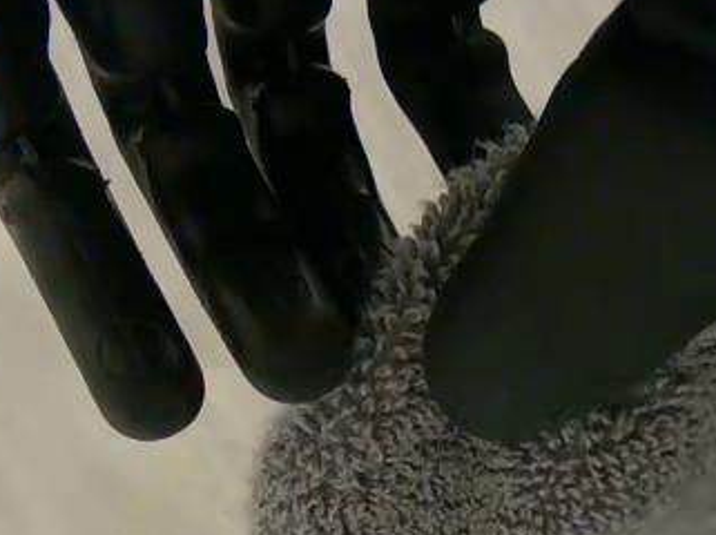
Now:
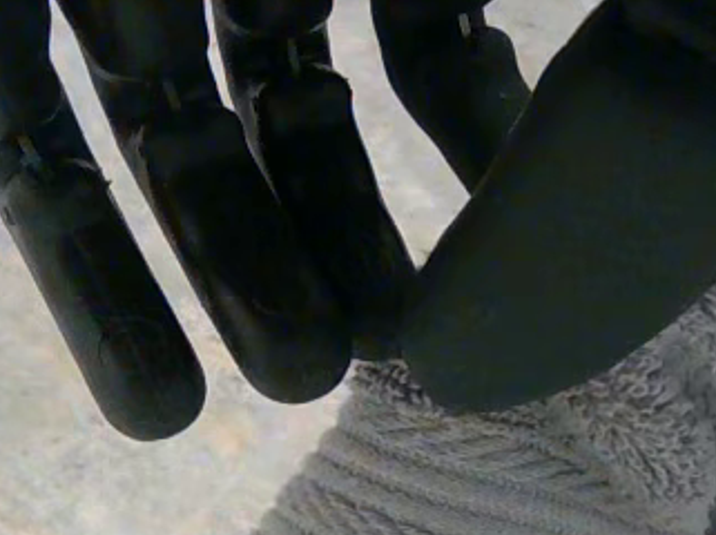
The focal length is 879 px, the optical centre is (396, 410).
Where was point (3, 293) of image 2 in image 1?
out of view
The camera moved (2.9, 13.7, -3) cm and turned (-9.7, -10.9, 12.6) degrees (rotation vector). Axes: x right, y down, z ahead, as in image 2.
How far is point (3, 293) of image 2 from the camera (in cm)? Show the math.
In image 1: out of view, so can't triangulate
Depth ~ 60.4 cm
